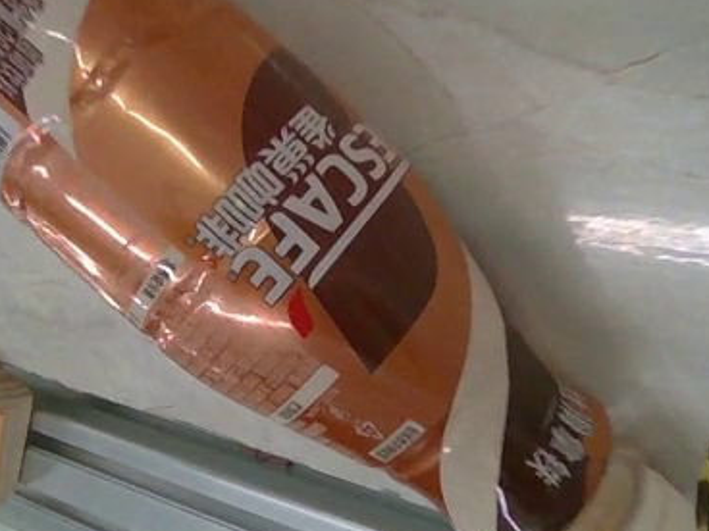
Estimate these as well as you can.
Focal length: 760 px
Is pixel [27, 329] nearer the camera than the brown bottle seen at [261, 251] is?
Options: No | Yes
No
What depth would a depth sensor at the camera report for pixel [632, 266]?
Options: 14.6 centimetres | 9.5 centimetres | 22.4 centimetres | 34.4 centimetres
14.6 centimetres
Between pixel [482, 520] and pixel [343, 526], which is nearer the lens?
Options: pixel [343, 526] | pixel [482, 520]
pixel [482, 520]
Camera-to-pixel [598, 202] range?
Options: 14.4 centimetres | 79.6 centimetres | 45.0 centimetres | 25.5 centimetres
14.4 centimetres
